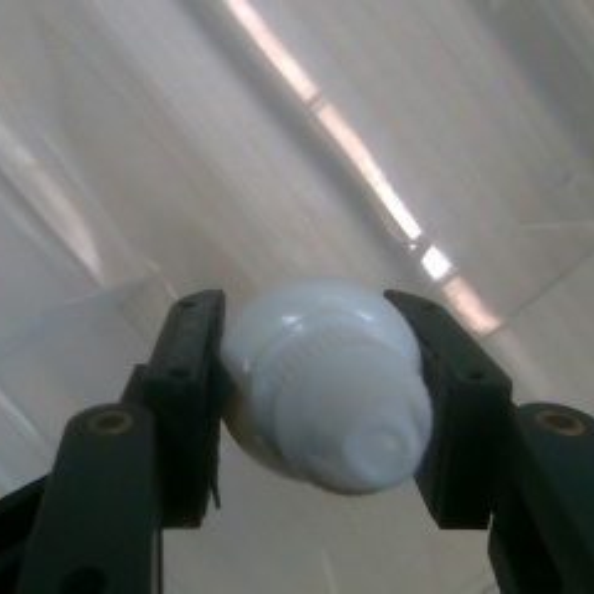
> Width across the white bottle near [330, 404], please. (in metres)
0.027 metres
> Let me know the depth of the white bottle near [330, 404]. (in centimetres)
6.7 centimetres
